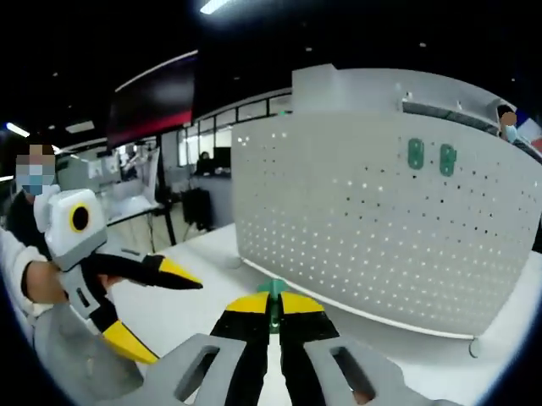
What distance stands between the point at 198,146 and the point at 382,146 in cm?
581.9

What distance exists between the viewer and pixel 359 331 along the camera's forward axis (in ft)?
0.829

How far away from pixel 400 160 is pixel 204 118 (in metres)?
5.946

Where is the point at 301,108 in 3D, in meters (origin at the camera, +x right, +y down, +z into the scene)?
(0.433, -1.626, 2.533)

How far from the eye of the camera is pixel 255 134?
0.363m

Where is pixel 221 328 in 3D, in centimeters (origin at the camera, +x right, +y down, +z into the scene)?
(-2.2, 5.1, 6.2)

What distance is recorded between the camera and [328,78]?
2.137m

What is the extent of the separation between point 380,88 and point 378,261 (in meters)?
2.783

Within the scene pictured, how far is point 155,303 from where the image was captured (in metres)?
0.305

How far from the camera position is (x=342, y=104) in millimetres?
2170

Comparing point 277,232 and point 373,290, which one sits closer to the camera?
point 373,290

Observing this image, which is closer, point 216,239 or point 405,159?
point 405,159

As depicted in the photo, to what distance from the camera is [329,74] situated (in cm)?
210.5

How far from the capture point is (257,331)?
0.063 m

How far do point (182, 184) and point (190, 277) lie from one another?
497.1 centimetres

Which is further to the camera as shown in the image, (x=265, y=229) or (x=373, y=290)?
(x=265, y=229)

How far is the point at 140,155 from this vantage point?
335.9cm

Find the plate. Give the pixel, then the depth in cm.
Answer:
(381,237), 24.6 cm
